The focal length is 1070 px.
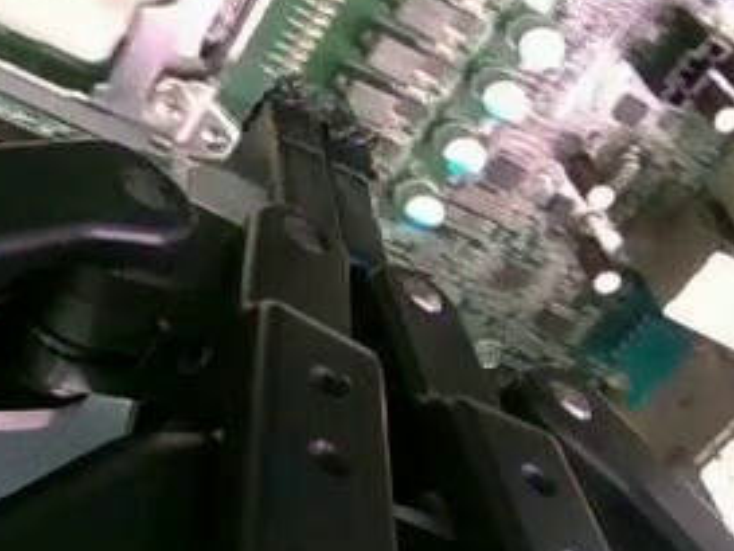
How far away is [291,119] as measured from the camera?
0.504ft

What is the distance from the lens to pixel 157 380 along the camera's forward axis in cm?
11.0

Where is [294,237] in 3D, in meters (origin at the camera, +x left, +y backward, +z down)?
(0.009, -0.123, -0.004)

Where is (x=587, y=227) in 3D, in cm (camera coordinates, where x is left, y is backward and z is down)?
(-4.7, -24.0, -1.1)

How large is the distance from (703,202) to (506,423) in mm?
144

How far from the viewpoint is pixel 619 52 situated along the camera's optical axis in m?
0.22

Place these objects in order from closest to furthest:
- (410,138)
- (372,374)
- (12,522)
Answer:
1. (12,522)
2. (372,374)
3. (410,138)

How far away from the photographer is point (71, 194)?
0.10m

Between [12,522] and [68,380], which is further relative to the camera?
[68,380]

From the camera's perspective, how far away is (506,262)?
244mm

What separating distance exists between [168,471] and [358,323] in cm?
4.2

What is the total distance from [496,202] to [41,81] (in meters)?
0.10

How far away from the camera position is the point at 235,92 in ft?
0.70

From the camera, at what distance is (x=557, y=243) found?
24.3 centimetres

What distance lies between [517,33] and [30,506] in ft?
0.52

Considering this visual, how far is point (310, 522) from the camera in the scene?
7.5cm

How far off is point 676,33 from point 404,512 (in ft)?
0.50

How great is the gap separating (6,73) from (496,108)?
3.78 inches

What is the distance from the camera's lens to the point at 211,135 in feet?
0.72

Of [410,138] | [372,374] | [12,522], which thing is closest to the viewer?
[12,522]

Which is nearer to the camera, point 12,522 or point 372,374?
point 12,522

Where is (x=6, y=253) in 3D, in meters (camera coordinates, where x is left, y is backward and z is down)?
(0.032, -0.091, -0.002)
